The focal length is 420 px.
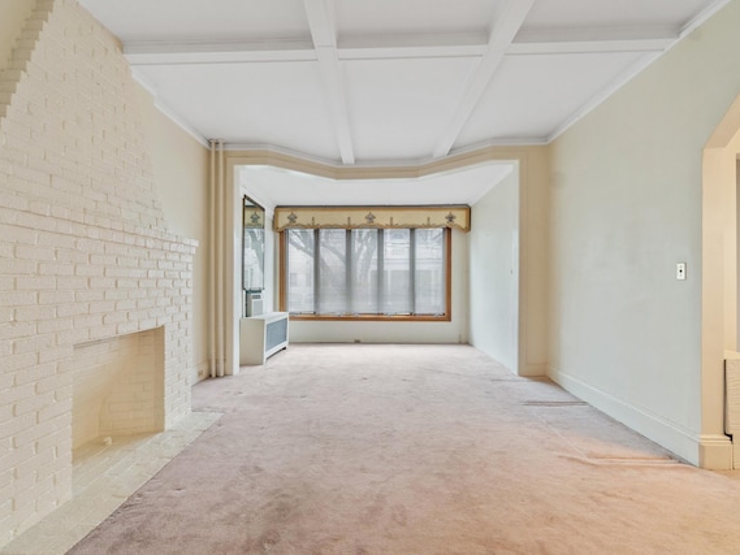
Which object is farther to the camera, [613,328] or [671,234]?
[613,328]

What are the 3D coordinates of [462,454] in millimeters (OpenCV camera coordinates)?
(567, 1090, 2589)

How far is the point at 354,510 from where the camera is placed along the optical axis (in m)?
1.96

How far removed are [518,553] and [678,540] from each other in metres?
0.70

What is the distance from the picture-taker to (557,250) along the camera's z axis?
171 inches

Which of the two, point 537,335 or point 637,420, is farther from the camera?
point 537,335

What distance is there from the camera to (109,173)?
2.43 m

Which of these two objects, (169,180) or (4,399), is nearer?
(4,399)

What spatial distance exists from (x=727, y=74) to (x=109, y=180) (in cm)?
348

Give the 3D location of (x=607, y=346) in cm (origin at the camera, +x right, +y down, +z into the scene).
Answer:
(189, 55, 337)

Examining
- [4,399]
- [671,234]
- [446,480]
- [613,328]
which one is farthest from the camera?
[613,328]

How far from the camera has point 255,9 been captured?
7.86 ft

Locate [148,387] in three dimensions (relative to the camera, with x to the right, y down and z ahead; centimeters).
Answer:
(-154, 77, 286)

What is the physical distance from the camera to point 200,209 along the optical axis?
14.6 feet

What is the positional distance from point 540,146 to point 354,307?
4247 mm

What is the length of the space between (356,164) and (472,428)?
3.51 m

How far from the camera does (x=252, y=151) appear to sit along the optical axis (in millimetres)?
4661

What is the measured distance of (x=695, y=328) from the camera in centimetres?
248

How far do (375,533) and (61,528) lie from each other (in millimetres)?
1340

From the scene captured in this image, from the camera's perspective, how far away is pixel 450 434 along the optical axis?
115 inches

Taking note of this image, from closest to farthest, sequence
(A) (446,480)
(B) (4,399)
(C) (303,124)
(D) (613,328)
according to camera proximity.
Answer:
(B) (4,399), (A) (446,480), (D) (613,328), (C) (303,124)

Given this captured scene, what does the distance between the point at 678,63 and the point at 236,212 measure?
4038 mm

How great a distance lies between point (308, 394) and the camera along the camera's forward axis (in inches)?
155
